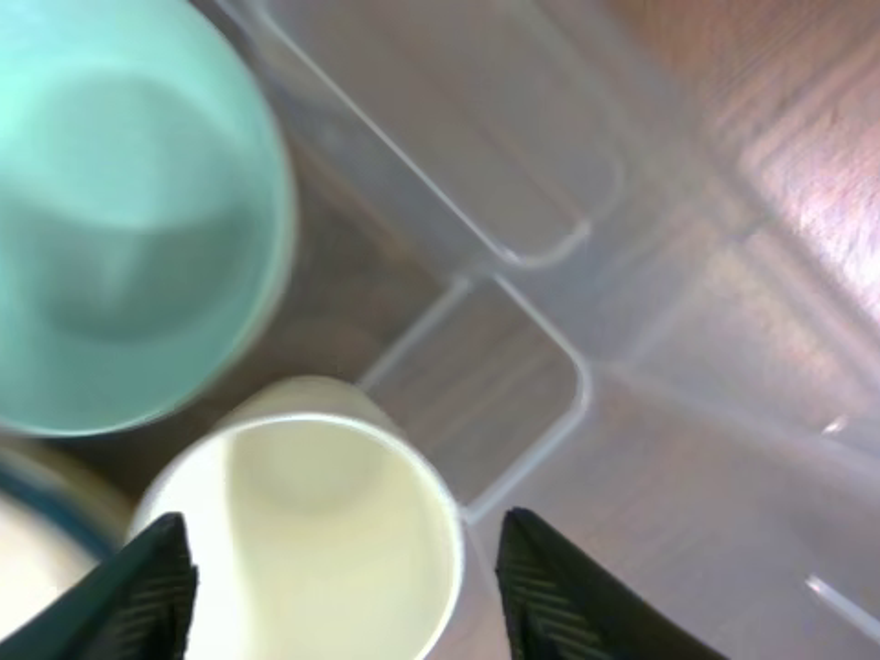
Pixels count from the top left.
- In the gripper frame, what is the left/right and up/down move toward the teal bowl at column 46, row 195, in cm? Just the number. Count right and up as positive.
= [-10.0, +2.7]
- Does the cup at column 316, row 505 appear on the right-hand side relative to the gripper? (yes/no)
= no
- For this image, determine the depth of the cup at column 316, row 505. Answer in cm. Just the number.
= 21.9
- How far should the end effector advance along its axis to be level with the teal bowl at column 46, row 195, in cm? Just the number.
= 12.3
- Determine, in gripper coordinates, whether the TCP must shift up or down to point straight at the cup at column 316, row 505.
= down
